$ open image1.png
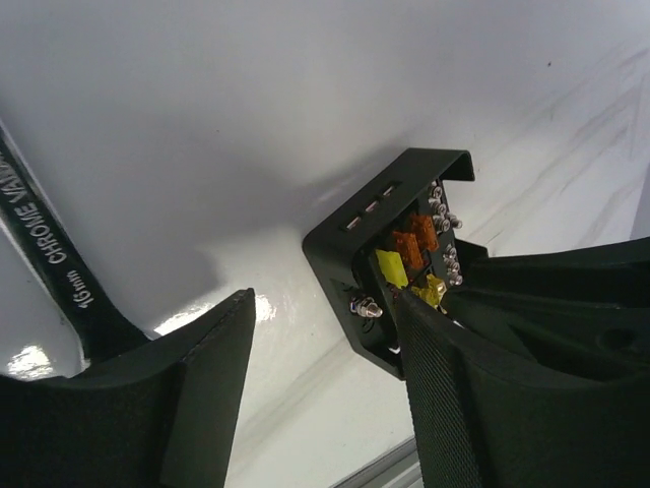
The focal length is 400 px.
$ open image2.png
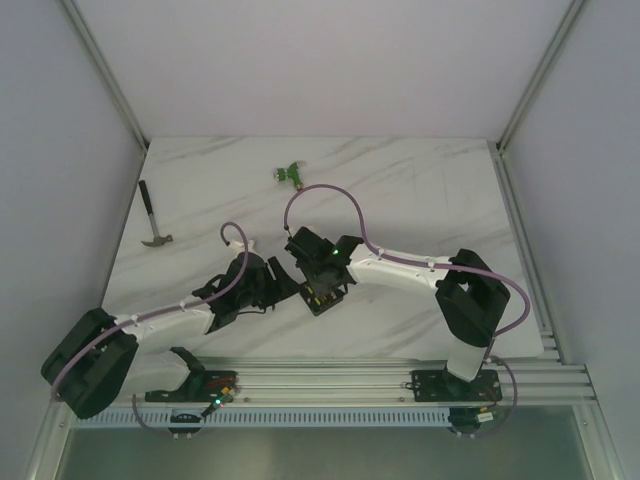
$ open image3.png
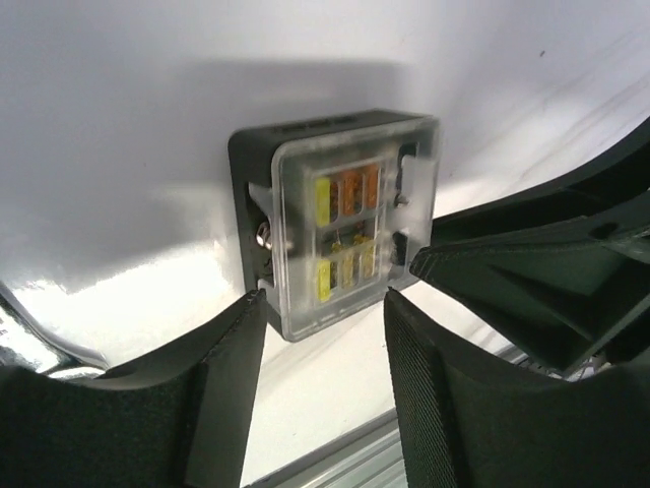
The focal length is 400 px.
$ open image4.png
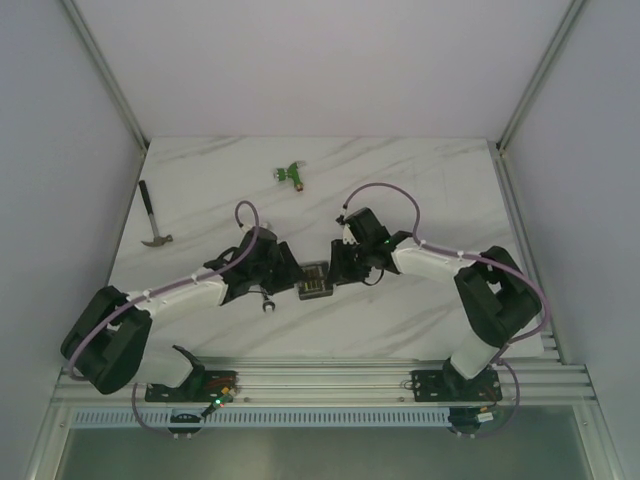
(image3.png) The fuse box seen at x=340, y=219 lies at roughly 16.9 centimeters from the camera.
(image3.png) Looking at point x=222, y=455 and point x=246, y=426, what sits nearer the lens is point x=222, y=455.
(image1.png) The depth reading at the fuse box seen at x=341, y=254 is 15.5 centimeters.
